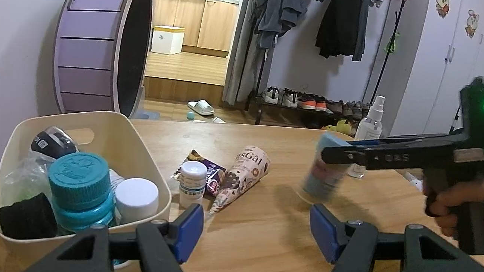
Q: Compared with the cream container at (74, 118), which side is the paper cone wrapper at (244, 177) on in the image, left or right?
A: right
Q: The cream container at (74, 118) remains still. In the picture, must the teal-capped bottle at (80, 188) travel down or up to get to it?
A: up
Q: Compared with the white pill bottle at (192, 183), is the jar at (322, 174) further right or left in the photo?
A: right
